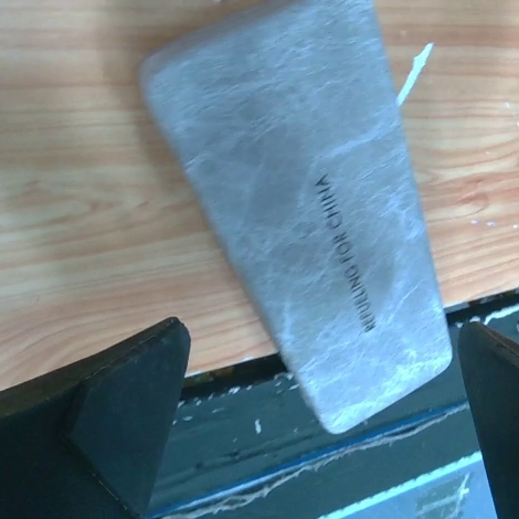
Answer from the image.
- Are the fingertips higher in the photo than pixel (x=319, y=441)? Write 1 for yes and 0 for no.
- 1
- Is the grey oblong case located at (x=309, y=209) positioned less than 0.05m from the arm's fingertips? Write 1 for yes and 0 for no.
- 1
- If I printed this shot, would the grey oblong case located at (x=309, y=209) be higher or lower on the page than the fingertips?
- higher
